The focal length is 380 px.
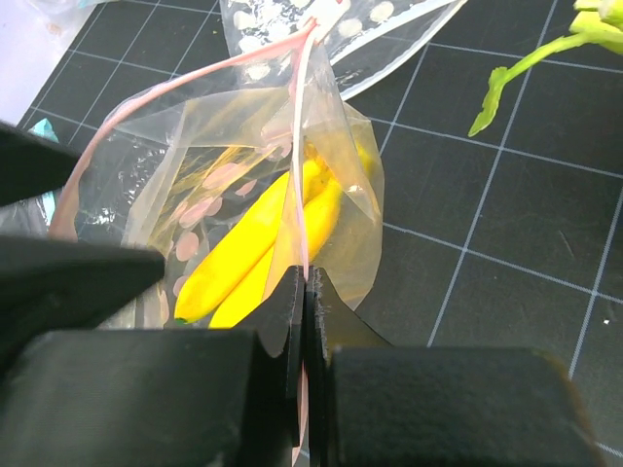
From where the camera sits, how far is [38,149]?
0.131 m

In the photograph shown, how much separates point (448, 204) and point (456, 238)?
34 millimetres

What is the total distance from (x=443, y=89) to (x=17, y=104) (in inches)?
24.40

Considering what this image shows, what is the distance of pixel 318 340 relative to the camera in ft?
0.260

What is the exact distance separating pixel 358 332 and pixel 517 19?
455 mm

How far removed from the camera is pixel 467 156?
369 mm

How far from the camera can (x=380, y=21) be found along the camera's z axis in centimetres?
44.8

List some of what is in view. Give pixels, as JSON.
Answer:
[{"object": "pink zipper", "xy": [297, 165]}, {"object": "zip-top bag", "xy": [195, 146]}]

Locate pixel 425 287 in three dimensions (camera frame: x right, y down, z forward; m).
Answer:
(0.101, 0.049, 0.341)

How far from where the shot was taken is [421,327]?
0.331 meters

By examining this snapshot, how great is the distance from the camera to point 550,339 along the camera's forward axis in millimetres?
303

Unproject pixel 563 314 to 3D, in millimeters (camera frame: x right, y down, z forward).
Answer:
(203, 66, 306)

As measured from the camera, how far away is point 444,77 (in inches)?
15.89

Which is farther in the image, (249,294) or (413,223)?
(413,223)

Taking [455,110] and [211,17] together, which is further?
[211,17]

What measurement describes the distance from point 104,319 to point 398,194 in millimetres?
306

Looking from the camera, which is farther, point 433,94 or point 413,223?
point 433,94

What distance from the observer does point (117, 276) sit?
0.109m
